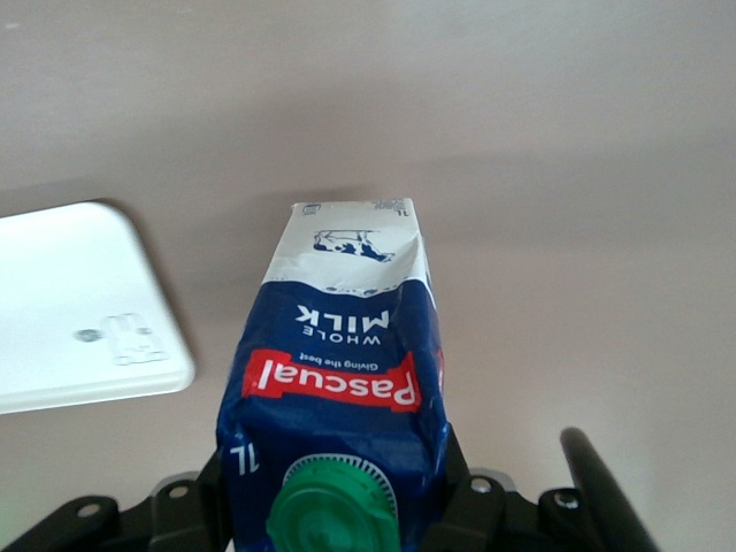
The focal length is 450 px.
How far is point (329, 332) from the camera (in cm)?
15.7
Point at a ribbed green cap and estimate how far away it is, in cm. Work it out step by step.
Position in the image: (330, 508)
Edge pixels: (273, 505), (390, 505)
Apparent size = 390 - 273 = 117 px
Physical size: about 2.9 cm
Depth = focal length * physical size / apparent size = 450 * 2.9 / 117 = 11.2 cm
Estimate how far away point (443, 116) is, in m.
0.359
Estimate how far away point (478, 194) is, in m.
0.386
